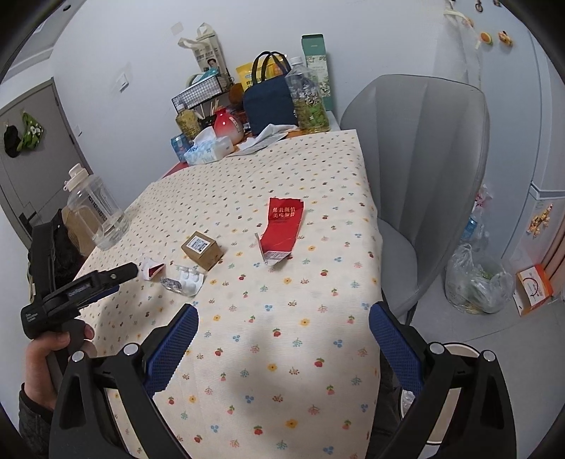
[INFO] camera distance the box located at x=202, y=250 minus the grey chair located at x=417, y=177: -22.3 centimetres
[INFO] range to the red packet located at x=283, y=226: 27.3 centimetres
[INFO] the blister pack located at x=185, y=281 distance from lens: 25.2 centimetres
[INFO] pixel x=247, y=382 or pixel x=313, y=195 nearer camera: pixel x=247, y=382
